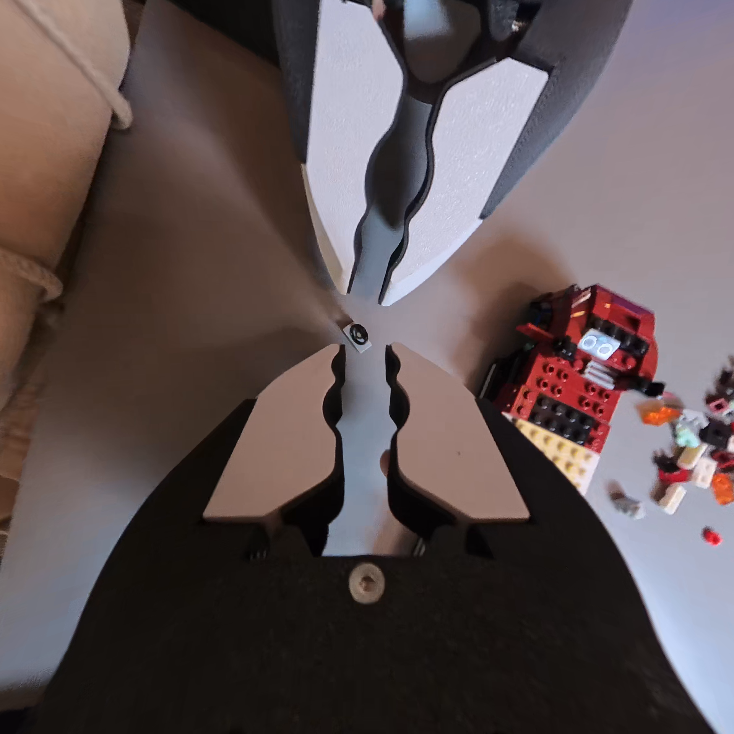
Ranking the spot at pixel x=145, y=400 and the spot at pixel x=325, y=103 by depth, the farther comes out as the spot at pixel x=145, y=400.
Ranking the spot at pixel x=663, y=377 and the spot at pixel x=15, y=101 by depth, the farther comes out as the spot at pixel x=663, y=377.
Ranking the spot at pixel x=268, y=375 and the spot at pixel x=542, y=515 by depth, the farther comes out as the spot at pixel x=268, y=375.
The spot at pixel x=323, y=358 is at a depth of 4.5 in.
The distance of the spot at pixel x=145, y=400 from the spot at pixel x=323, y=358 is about 4.2 in.
